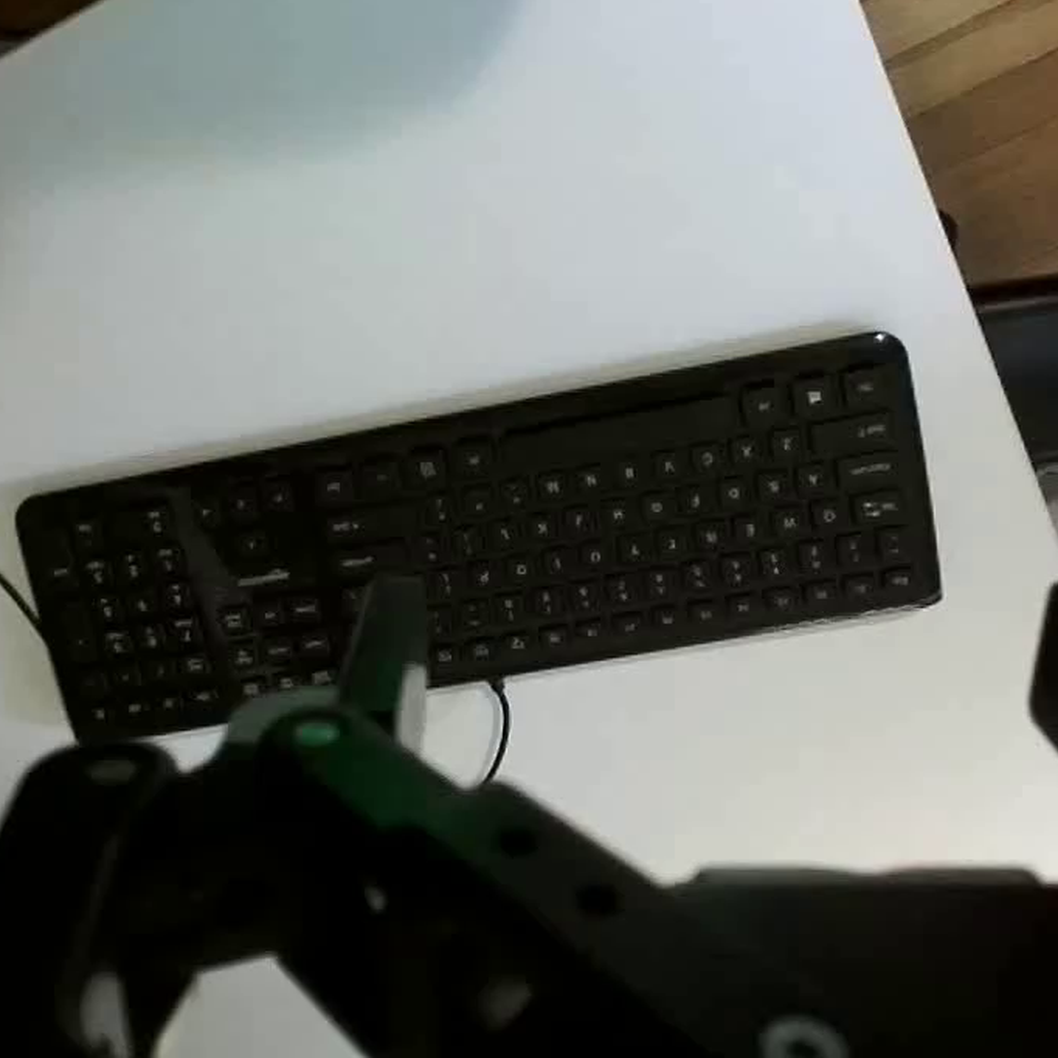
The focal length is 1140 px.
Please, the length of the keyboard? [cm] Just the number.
45.0
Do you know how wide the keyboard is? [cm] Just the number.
13.7
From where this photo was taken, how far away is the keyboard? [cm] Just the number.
55.3
